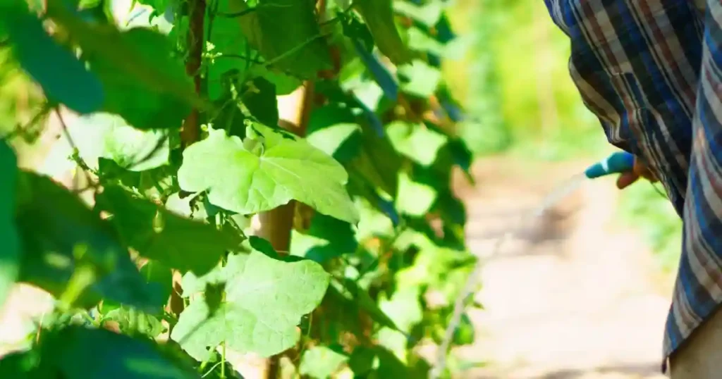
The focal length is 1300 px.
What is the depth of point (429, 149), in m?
2.45
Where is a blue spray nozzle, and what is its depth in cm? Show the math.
Pixel: (610, 165)
Edge pixels: (584, 174), (633, 157)
Apparent span = √((633 - 584)² + (174 - 157)²) = 52 px
Real span ≈ 8.0 cm
Distance = focal length × real span / apparent span = 1300 × 8.0 / 52 = 200.0 cm
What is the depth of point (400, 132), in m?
2.49
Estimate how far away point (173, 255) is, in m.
1.24
